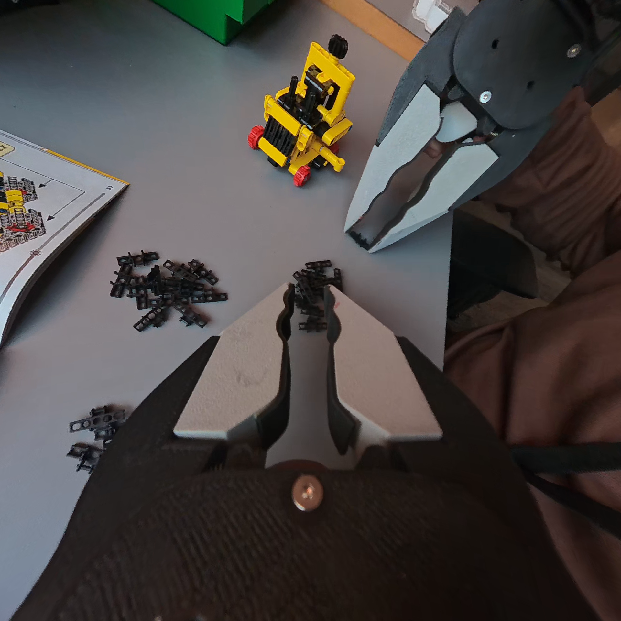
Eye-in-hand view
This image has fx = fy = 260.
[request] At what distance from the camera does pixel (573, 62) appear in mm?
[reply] Approximately 142 mm
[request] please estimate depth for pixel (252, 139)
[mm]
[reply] Approximately 211 mm
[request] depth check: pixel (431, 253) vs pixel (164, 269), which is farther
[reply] Pixel (431, 253)
